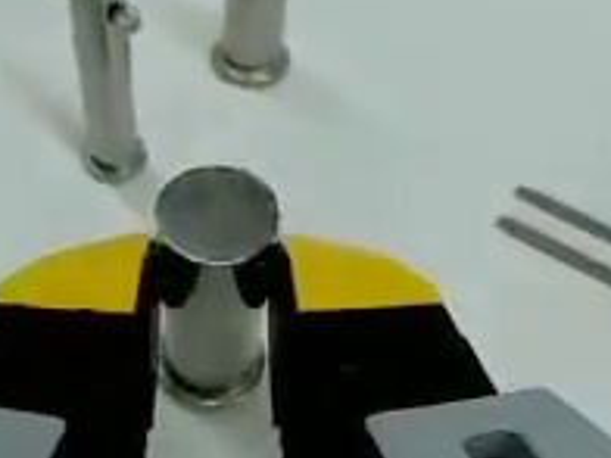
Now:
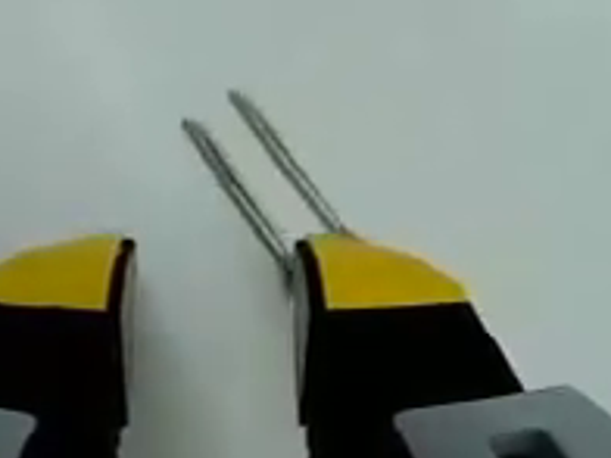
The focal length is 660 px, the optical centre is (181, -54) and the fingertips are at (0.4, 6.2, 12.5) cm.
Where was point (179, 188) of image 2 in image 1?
[537, 284]
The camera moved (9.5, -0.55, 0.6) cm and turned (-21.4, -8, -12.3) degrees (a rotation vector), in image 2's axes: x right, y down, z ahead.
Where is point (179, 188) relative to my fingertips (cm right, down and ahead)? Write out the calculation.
In image 1: (537, 284)
Lens distortion: too large to triangulate
Depth ≈ 14.6 cm
Right of the camera ≈ -0.1 cm
Down from the camera ≈ 5.6 cm
From the fingertips = (right, down, depth) - fingertips = (-0.1, 5.6, 14.6) - (0.4, 6.2, 12.5) = (-0.5, -0.6, 2.1) cm
Would closing now pinch that exact spot? no
